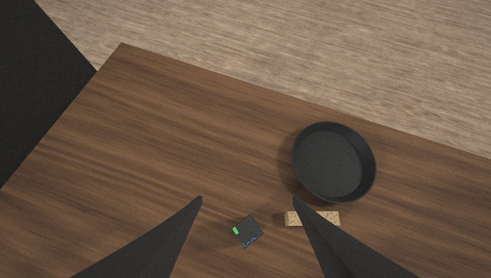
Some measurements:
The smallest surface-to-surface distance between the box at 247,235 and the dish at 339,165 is 72 millimetres.
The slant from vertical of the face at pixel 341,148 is 90 deg.
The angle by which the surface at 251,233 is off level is 0 deg.
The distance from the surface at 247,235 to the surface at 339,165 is 152 millimetres.
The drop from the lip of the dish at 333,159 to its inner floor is 13 millimetres.
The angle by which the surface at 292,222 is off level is 1 deg.
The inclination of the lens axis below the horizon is 67 deg.
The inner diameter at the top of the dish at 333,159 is 102 millimetres.
